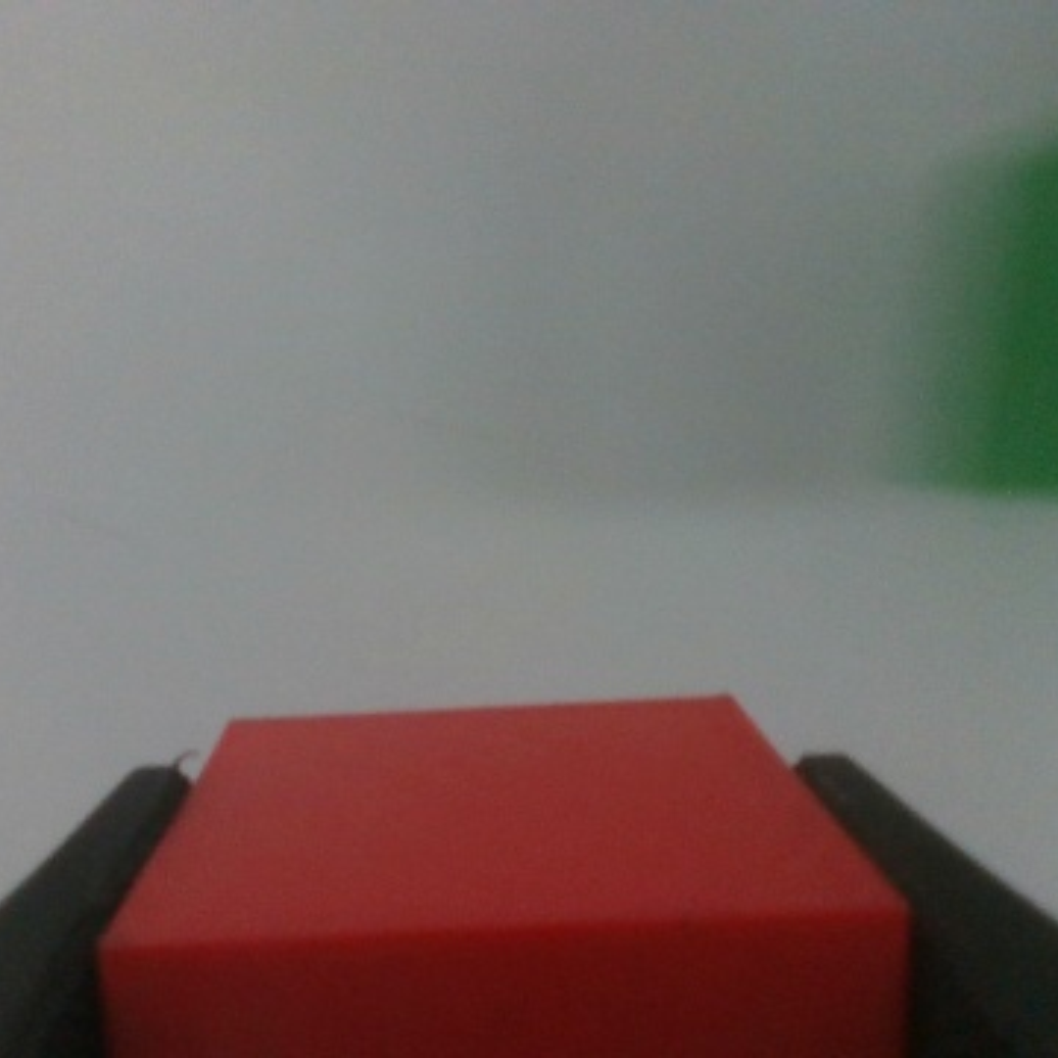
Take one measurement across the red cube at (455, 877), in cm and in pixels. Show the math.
Physical size ~ 5.3 cm
Edge pixels: (139, 877), (880, 877)
Size in the image = 880 - 139 = 741 px
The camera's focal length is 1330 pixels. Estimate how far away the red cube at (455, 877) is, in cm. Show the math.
Depth = focal length * physical size / size in the image = 1330 * 5.3 / 741 = 9.5 cm
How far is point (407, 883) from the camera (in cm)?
9.6
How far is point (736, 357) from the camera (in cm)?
20.9
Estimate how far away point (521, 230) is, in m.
0.205
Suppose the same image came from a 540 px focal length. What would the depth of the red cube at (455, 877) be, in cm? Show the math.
Depth = focal length * physical size / size in the image = 540 * 5.3 / 741 = 3.9 cm
